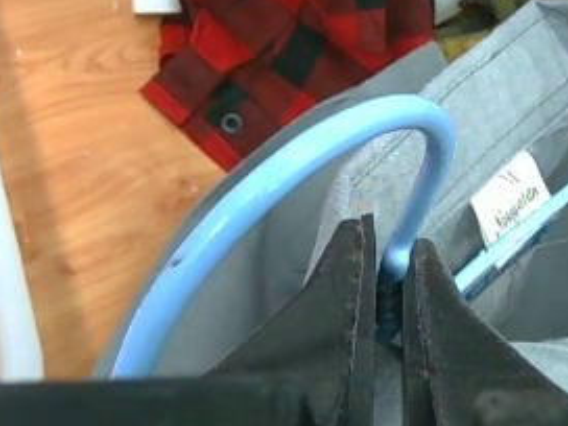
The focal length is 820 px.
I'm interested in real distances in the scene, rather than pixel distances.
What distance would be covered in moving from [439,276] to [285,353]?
0.035 metres

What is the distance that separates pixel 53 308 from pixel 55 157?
0.285 feet

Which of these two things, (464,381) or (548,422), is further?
(464,381)

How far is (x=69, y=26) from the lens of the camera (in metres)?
0.512

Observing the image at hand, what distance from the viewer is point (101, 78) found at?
501mm

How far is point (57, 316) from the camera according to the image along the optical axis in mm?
443

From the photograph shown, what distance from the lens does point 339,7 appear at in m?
0.408

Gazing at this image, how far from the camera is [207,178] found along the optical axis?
483mm

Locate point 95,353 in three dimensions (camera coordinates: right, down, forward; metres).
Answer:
(-0.094, 0.071, 0.438)

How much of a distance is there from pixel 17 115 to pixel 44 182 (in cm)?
4.5

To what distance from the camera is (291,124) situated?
49.2 cm

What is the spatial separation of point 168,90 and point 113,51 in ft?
0.157

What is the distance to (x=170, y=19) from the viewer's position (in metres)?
0.512

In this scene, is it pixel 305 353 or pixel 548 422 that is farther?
pixel 305 353

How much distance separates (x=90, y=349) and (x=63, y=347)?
0.013m

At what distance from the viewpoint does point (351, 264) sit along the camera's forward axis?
0.122 m

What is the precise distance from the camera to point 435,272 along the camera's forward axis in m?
0.118

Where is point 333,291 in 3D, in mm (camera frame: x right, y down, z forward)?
(7, 10, 111)

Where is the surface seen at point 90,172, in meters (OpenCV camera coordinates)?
(-0.107, -0.024, 0.476)

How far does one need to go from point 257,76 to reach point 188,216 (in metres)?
0.094
